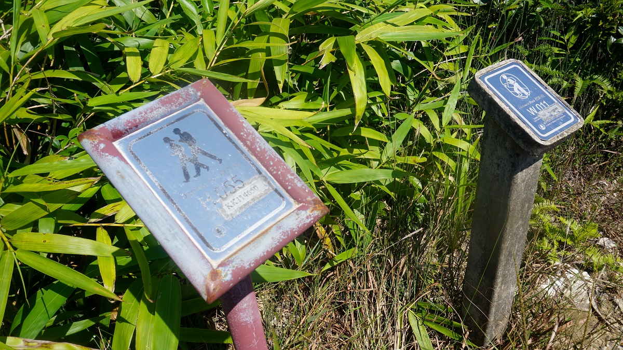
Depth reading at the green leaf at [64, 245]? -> 0.939 m
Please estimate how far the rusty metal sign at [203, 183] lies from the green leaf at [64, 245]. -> 0.265 m
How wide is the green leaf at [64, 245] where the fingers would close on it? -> 0.026 m
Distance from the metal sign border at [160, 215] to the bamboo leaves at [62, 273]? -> 0.254 m
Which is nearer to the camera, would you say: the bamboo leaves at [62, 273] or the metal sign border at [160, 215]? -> The metal sign border
